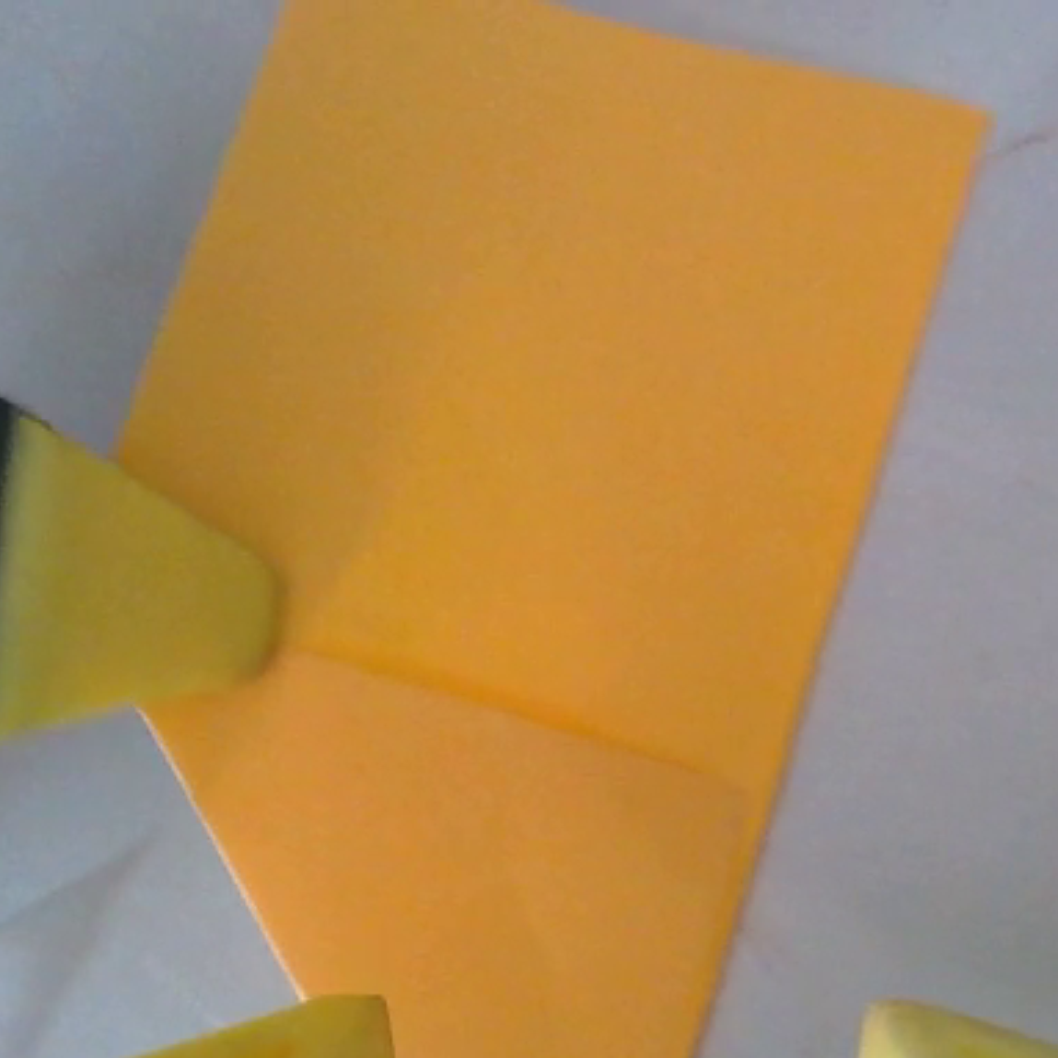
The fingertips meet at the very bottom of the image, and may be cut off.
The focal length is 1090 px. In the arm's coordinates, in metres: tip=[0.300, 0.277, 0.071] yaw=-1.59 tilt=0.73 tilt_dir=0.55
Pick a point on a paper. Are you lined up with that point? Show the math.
Paper: pixel (562, 498)
Spot straight below the gripper: (813, 962)
Gap right in the image ~ -0.033 m
Gap up in the image ~ 0.066 m
Image right, in the arm's axes = (cos(yaw), sin(yaw)) = (cos(-1.59), sin(-1.59)) = (-0.019, -1.000)
Image up, in the arm's axes = (-sin(yaw), cos(yaw)) = (1.000, -0.019)
Move = gap right * image right + gap up * image up = -0.033 * (-0.019, -1.000) + 0.066 * (1.000, -0.019) = (0.067, 0.032) m
Goal = tip + move = (0.300, 0.277) + (0.067, 0.032) = (0.367, 0.309) m
Length of the move = sqrt(0.067**2 + 0.032**2) = 0.074 m
Lined up (within 0.02 m)? 0.074 >= 0.02, so no
